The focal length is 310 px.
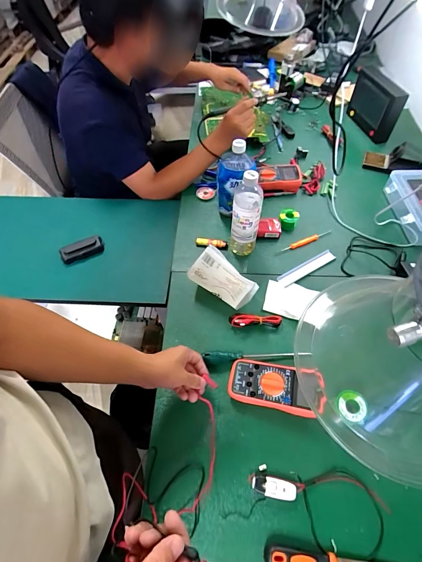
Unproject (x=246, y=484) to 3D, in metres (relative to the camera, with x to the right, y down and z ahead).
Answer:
(0.061, 0.345, 0.526)

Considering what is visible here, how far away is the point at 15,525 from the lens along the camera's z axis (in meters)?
0.243

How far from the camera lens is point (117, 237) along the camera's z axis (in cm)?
86.7

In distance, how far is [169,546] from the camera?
298 millimetres

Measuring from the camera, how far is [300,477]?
1.727 feet

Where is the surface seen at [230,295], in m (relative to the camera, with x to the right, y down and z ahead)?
(0.043, 0.031, 0.680)

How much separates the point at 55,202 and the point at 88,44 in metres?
0.425

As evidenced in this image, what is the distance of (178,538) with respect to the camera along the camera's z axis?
309 mm

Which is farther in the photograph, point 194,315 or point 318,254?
point 318,254

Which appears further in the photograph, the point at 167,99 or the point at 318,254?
the point at 167,99

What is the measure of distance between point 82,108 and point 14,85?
1.581 feet

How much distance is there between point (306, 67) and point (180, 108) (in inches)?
52.96

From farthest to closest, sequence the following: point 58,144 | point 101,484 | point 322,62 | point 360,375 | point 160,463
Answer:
point 322,62 > point 58,144 > point 360,375 > point 160,463 > point 101,484

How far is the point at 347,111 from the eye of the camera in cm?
111.6

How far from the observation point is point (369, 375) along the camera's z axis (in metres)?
0.611

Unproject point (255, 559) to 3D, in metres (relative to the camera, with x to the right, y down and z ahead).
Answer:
(0.067, 0.421, 0.467)

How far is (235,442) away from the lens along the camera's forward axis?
56.6cm

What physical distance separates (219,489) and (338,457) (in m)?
0.213

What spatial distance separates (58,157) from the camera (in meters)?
1.200

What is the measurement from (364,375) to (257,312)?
247 millimetres

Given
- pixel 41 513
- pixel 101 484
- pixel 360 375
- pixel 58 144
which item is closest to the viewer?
pixel 41 513

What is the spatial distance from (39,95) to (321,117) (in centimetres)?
102.4
